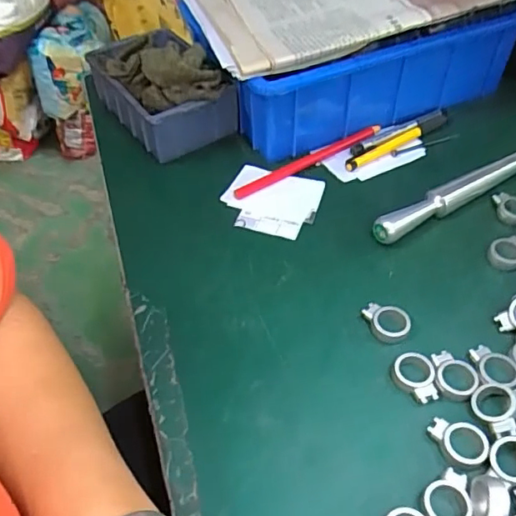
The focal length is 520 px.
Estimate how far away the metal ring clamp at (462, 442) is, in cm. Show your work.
Edge pixels: (426, 431), (489, 451)
Real size across the view ≈ 3.9 cm
Size in pixels = √((489 - 426)² + (451 - 431)²) = 66 px
Depth = focal length × real size / size in pixels = 520 × 3.9 / 66 = 30.7 cm
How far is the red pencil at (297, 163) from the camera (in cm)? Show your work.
Edge pixels: (233, 196), (380, 126)
Real size across the view ≈ 15.0 cm
Size in pixels = √((380 - 233)² + (196 - 126)²) = 163 px
Depth = focal length × real size / size in pixels = 520 × 15.0 / 163 = 47.9 cm
